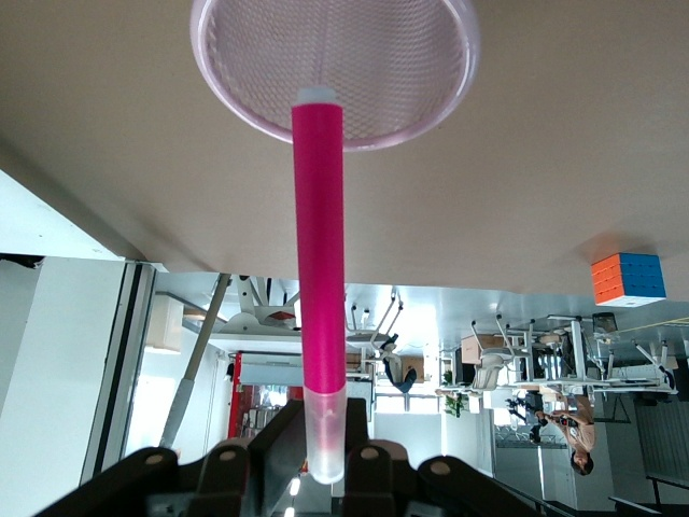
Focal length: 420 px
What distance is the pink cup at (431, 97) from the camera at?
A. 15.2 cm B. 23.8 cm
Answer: A.
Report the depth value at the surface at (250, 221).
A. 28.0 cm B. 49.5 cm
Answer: B.
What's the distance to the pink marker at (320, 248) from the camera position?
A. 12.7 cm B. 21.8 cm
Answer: A.
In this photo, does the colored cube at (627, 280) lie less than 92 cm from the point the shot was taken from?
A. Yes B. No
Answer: A.
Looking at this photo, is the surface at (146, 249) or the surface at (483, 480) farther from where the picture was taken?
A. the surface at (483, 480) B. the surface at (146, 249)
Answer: B.
